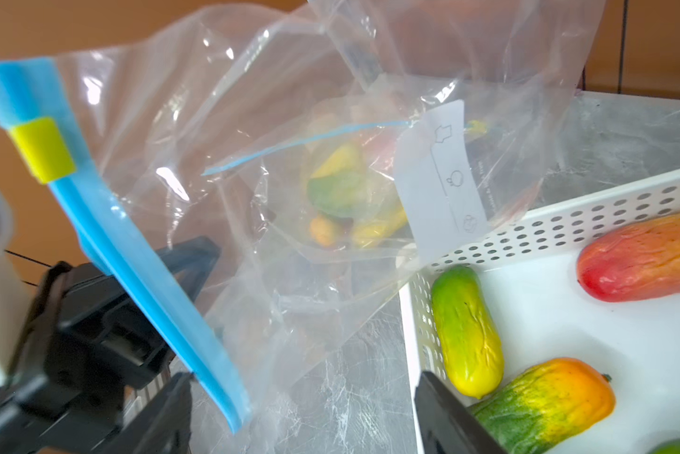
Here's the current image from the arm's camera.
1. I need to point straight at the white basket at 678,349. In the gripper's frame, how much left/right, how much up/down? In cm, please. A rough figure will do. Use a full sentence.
It's 30 centimetres right and 12 centimetres down in the gripper's frame.
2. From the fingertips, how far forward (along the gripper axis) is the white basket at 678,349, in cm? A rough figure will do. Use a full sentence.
Along the gripper's pointing direction, the white basket at 678,349 lies ahead of the fingertips by 12 centimetres.
